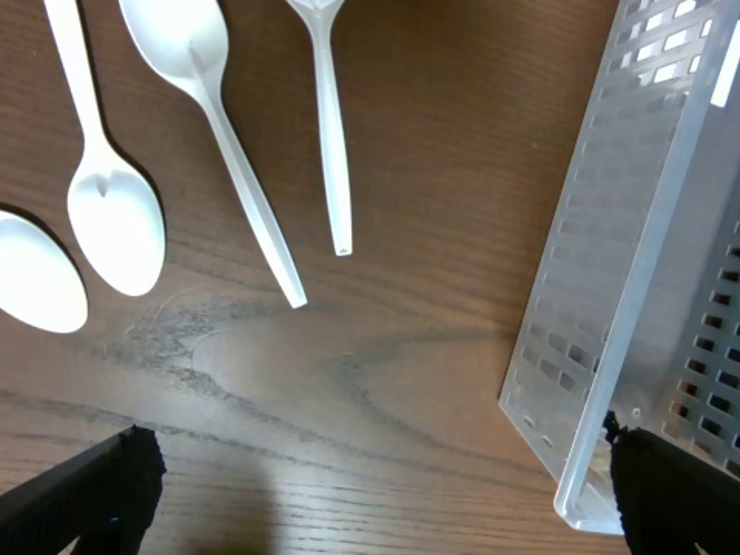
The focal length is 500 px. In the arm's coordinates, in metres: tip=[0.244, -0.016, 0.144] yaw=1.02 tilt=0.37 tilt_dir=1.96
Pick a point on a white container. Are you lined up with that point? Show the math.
White container: pixel (697, 322)
Going straight down, the gripper lands at: (307, 296)
Offset right in the image ~ 0.224 m
Offset up in the image ~ -0.022 m
Image right, in the arm's axes = (cos(yaw), sin(yaw)) = (cos(1.02), sin(1.02)) = (0.523, 0.852)
Image up, in the arm's axes = (-sin(yaw), cos(yaw)) = (-0.852, 0.523)
Move = offset right * image right + offset up * image up = 0.224 * (0.523, 0.852) + (-0.022) * (-0.852, 0.523) = (0.136, 0.179) m
New position = tip + move = (0.244, -0.016) + (0.136, 0.179) = (0.380, 0.163) m
Distance to move = sqrt(0.136**2 + 0.179**2) = 0.225 m
Lined up (within 0.02 m)? 0.225 >= 0.02, so no
